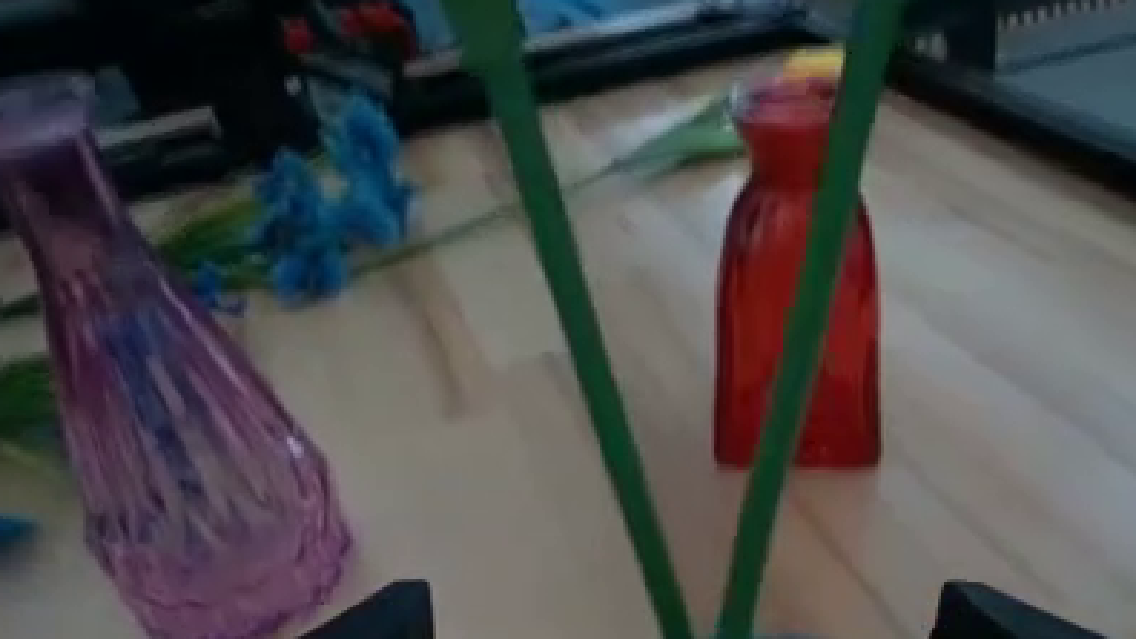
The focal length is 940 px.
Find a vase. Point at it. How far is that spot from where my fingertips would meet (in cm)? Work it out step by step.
Where the fingertips would meet: at (699, 619), depth ≈ 10.9 cm
Vase: at (213, 525), depth ≈ 24.5 cm
Forward = object depth - fingertip depth = 24.5 - 10.9 = 13.6 cm
Right of the fingertips ≈ -11.5 cm
Down from the fingertips ≈ -0.1 cm
Straight-line distance = √(forward² + right² + down²) = √(13.6² + (-11.5)² + (-0.1)²) = 17.8 cm
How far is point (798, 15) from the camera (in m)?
0.630
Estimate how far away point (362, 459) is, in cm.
32.5
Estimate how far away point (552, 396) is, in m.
0.340
